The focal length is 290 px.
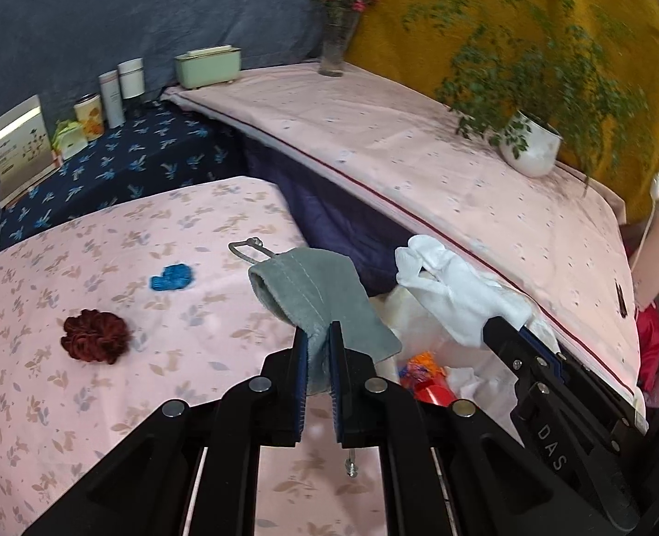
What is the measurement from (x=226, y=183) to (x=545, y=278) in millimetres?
521

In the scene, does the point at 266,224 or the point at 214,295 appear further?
the point at 266,224

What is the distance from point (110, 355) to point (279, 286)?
227 millimetres

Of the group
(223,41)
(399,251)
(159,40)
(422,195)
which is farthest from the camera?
(223,41)

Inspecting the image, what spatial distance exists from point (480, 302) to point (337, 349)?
0.109 meters

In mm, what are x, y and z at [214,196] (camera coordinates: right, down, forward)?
(-178, -110, 409)

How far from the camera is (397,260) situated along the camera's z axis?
185 millimetres

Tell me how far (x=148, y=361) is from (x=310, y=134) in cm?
44.3

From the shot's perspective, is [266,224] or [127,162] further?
[127,162]

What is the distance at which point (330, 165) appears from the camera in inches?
17.52

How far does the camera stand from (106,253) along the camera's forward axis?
30.7cm

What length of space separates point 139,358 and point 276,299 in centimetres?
21.6

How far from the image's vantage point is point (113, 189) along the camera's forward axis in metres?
0.489

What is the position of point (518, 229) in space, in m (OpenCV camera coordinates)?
(0.318, -0.060, 0.400)

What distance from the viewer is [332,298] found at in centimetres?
14.3

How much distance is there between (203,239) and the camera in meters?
0.348

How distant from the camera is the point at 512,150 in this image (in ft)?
1.749

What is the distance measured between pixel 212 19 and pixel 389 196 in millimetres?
890

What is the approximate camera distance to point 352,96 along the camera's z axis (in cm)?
71.4

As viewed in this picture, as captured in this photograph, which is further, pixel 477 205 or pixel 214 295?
pixel 477 205

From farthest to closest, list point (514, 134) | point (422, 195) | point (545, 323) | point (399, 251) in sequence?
point (514, 134) → point (422, 195) → point (545, 323) → point (399, 251)

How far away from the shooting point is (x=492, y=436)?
0.176 feet

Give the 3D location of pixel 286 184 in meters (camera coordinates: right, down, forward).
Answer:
(-0.119, -0.231, 0.763)
